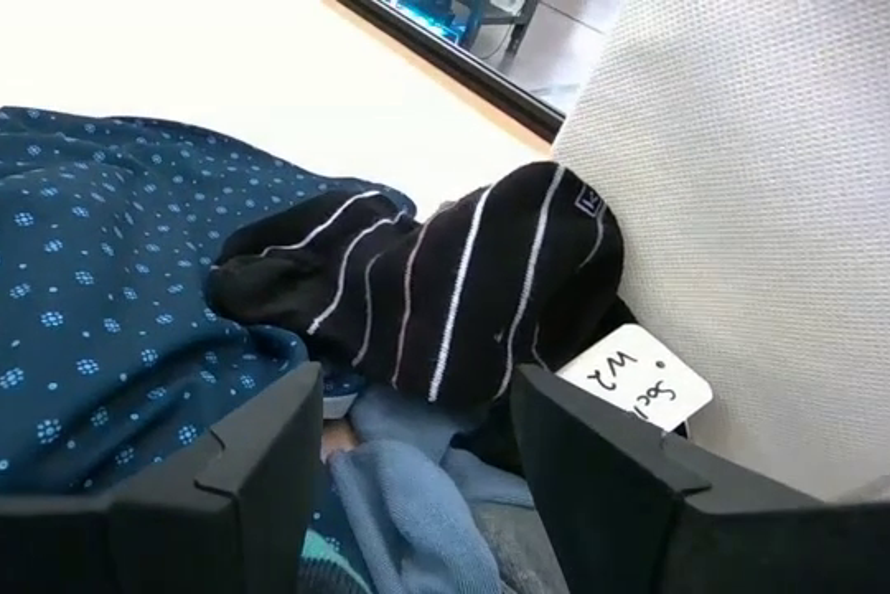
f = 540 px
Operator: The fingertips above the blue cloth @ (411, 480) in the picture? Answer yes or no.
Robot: Yes.
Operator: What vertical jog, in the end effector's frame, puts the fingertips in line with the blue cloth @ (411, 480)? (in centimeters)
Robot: You'd move 5.1 centimeters down.
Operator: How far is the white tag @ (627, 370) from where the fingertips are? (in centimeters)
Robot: 9.8 centimeters, roughly.
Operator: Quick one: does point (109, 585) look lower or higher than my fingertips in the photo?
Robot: Point (109, 585) is lower in the photo.
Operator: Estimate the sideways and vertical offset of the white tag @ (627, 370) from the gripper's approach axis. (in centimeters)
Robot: It's 7.3 centimeters right and 2.8 centimeters down in the gripper's frame.
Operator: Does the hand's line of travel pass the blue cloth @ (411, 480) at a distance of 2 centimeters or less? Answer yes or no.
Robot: no
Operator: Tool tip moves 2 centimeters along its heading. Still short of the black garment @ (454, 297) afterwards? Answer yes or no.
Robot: yes
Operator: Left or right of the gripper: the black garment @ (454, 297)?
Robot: Should be right.
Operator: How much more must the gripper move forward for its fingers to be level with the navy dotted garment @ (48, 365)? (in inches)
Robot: About 0.5 inches.
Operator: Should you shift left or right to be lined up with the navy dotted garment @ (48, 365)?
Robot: Left, no doubt.
